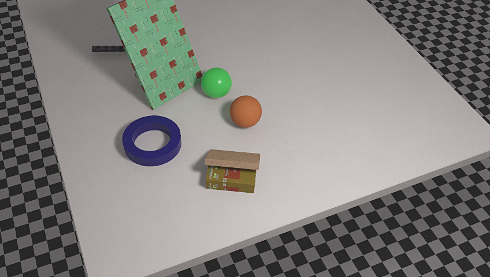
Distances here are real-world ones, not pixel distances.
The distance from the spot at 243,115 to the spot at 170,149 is 6.4 inches.
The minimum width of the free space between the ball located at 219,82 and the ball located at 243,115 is 1.6 inches.
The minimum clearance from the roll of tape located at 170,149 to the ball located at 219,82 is 4.1 inches.
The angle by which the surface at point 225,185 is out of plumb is 0 degrees.
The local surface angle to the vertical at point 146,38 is 29 degrees.
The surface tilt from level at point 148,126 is 90 degrees.
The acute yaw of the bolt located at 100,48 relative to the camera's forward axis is 86 degrees.
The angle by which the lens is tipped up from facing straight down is 41 degrees.
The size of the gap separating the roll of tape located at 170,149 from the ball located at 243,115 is 4.3 inches.
